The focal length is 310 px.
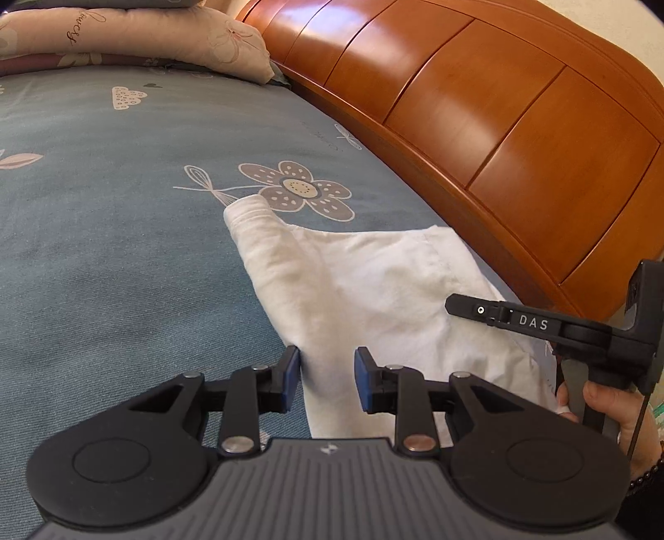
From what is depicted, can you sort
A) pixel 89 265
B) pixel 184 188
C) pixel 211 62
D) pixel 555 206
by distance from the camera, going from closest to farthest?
pixel 89 265 → pixel 184 188 → pixel 555 206 → pixel 211 62

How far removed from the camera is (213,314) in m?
0.205

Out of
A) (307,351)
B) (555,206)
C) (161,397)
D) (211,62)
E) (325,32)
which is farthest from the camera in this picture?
(325,32)

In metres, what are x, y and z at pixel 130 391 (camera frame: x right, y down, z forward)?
(-0.113, 0.064, 0.142)

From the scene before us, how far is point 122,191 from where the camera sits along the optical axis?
24.0 cm

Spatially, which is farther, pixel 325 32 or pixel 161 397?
pixel 325 32

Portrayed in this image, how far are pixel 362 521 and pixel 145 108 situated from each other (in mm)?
544

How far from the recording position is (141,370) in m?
0.154

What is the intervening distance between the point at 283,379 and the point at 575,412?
0.206 meters

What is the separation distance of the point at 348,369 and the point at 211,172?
0.288 metres

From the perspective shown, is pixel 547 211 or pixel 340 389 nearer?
pixel 340 389

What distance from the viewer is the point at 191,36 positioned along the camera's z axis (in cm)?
53.2

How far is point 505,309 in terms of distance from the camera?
0.172 m

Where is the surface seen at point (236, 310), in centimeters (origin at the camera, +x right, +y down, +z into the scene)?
(-6.7, 2.2, 21.7)

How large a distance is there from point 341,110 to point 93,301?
723mm

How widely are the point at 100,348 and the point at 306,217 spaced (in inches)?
10.05

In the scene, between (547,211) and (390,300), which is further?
(547,211)

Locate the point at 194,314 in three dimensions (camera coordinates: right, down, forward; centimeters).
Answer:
(-9.3, 2.3, 19.8)

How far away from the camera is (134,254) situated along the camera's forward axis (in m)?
0.203

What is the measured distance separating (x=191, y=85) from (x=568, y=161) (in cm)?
76.1

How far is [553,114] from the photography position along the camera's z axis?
1.303 feet

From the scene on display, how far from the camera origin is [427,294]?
0.222 m

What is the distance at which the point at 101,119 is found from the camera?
0.303 metres
